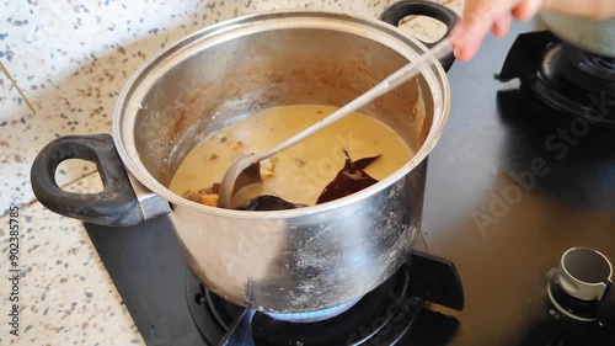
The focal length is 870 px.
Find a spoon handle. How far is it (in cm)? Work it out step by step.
Position in the image: (369, 95)
Edge pixels: (256, 161), (450, 46)
Size in the image = sqrt((450 - 256)^2 + (161 - 46)^2) = 226 px
True size ≈ 16.4 cm
Depth = focal length * true size / size in the image = 870 * 16.4 / 226 = 63.1 cm
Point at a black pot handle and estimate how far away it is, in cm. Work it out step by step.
Position in the image: (86, 203)
Edge pixels: (38, 153), (143, 217)
Size in the image = sqrt((143 - 38)^2 + (217 - 153)^2) = 123 px
True size ≈ 8.2 cm
Depth = focal length * true size / size in the image = 870 * 8.2 / 123 = 58.0 cm
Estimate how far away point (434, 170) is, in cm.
78.1
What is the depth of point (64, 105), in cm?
74.2
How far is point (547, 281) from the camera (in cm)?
68.8
